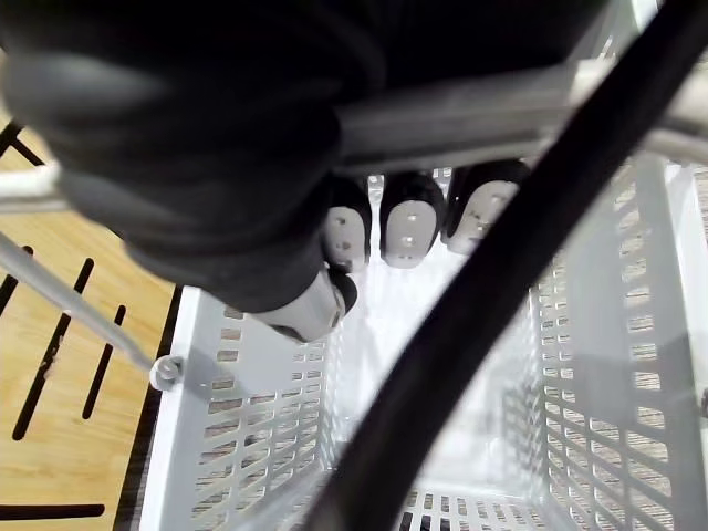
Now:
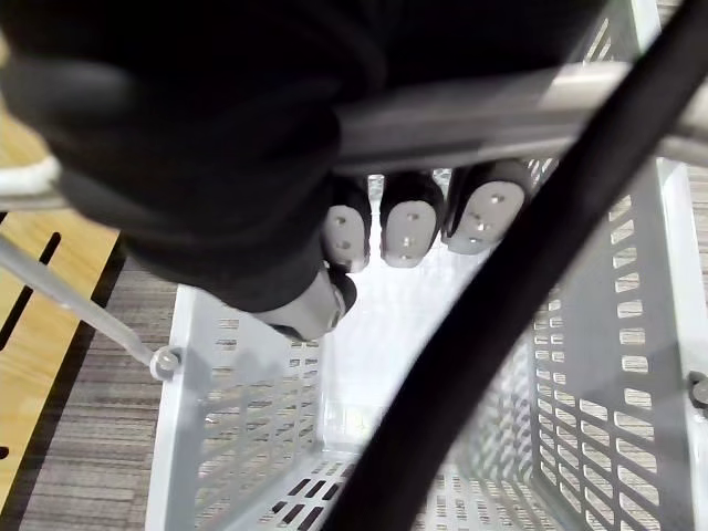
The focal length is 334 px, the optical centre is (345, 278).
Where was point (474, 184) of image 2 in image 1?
on the gripper
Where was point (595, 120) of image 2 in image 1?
on the gripper
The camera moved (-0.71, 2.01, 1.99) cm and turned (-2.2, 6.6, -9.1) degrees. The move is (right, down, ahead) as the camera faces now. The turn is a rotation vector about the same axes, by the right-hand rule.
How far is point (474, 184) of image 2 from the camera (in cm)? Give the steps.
In image 1: it moves with the camera, so can't triangulate
Depth by eye ≈ 7.7 cm
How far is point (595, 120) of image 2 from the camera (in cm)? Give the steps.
In image 1: it moves with the camera, so can't triangulate
Depth by eye ≈ 4.7 cm
